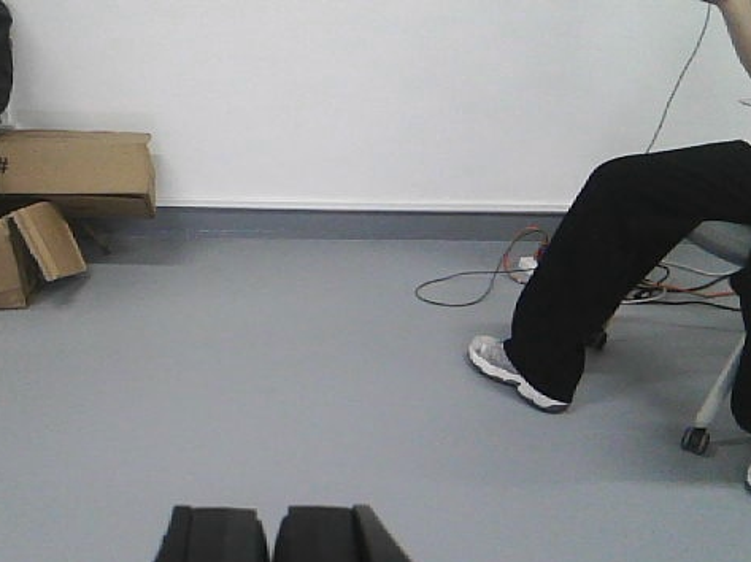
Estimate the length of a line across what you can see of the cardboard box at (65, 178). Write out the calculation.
Actual span ≈ 25.6 cm
Endpoints: (65, 130), (65, 215)
Span in the image = 215 - 130 = 85 px
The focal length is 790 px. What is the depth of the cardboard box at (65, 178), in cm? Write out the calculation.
Depth = focal length · actual span / span in the image = 790 · 25.6 / 85 = 237.9 cm
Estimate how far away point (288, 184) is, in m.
2.628
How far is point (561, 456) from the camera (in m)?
1.676
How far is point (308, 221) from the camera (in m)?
2.693
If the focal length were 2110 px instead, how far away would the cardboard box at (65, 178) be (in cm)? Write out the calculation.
Depth = focal length · actual span / span in the image = 2110 · 25.6 / 85 = 635.5 cm
